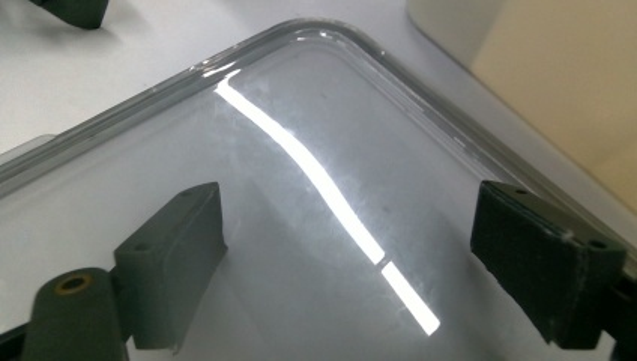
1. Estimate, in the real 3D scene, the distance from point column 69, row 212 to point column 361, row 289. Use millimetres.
Approx. 99 mm
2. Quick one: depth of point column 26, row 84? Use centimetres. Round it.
Approx. 13 cm
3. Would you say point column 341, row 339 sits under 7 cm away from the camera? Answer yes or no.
No
